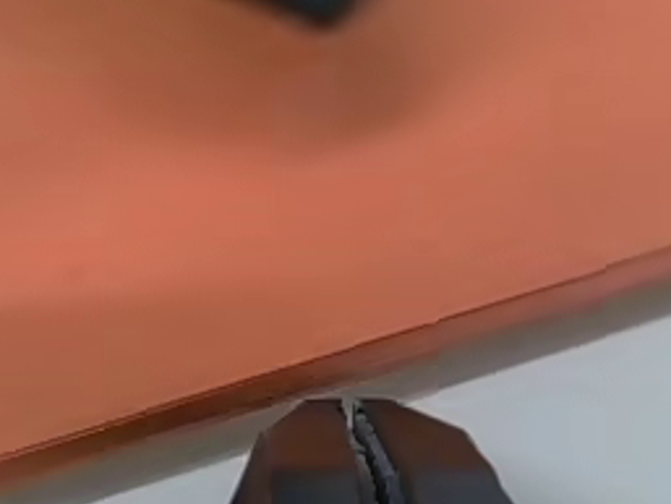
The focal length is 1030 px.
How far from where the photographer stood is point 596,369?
0.118m

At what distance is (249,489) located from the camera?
76 millimetres

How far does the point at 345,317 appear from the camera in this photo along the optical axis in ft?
0.367

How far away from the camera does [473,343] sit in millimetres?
115

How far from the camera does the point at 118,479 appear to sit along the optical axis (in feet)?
0.351

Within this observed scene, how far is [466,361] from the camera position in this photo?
115 mm

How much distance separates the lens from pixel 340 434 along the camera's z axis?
0.084 m
